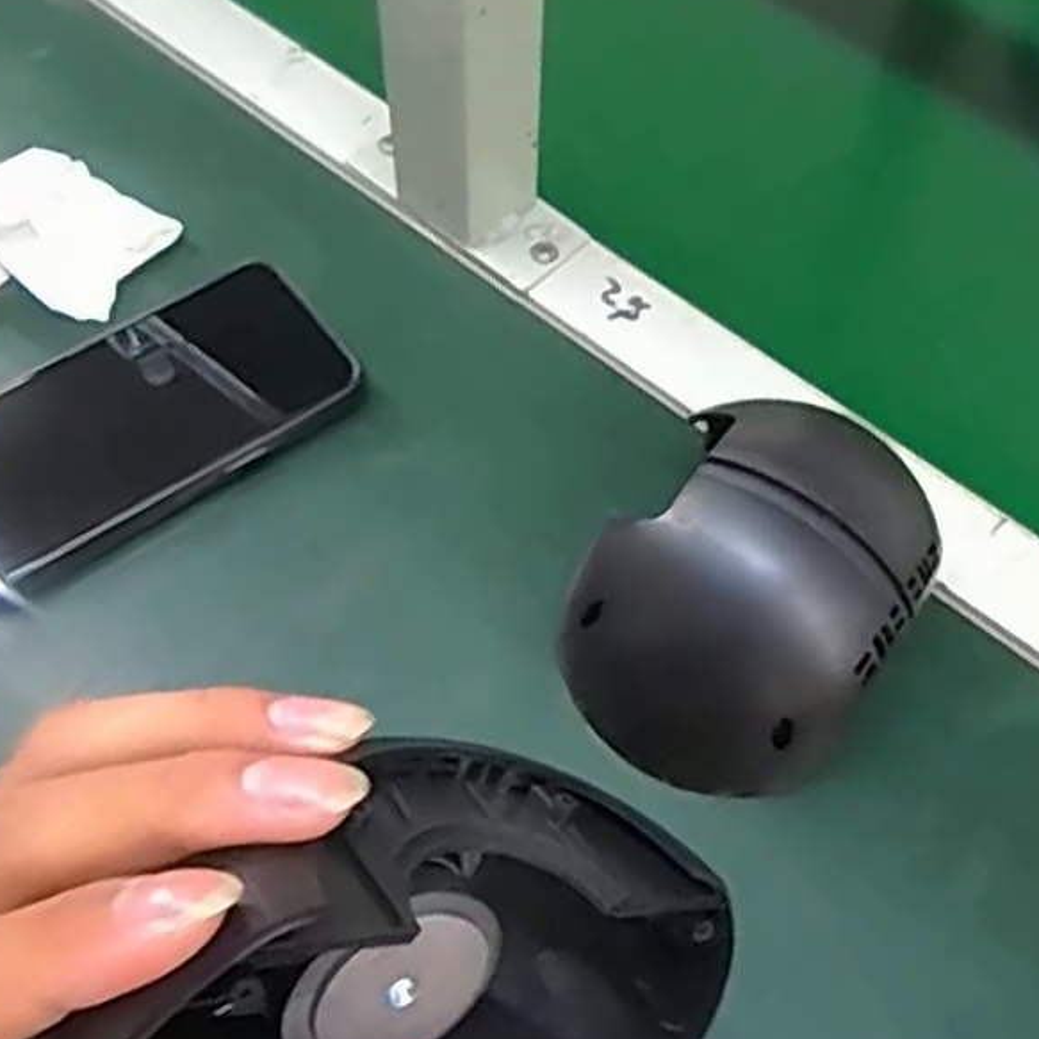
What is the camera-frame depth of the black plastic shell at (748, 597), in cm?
35.0
